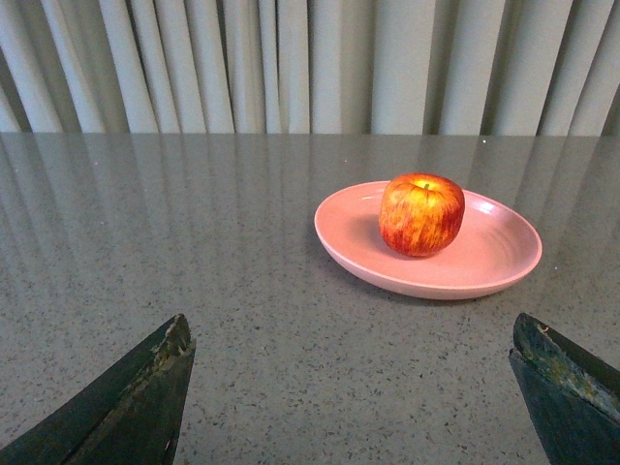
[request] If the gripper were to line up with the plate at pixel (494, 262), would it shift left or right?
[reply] right
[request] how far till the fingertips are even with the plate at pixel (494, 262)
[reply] 7.9 inches
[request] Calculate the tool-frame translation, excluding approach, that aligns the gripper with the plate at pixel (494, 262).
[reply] right 6.0 inches and down 4.5 inches
